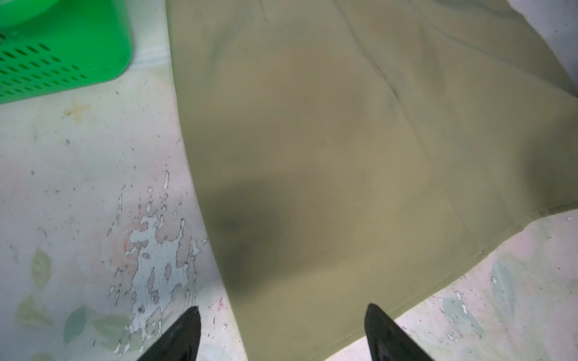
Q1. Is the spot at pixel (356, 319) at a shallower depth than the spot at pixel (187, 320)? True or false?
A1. false

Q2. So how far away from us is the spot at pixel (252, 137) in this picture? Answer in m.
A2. Relative to the camera, the spot at pixel (252, 137) sits at a depth of 0.196 m.

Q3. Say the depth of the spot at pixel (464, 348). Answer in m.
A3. Relative to the camera, the spot at pixel (464, 348) sits at a depth of 0.191 m.

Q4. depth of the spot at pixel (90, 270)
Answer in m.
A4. From the viewpoint of this photo, the spot at pixel (90, 270) is 0.171 m away.

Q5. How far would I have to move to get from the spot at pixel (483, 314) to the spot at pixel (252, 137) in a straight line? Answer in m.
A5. In the real scene, the spot at pixel (483, 314) and the spot at pixel (252, 137) are separated by 0.276 m, point to point.

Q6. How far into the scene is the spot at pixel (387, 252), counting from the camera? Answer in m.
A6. The depth of the spot at pixel (387, 252) is 0.194 m.

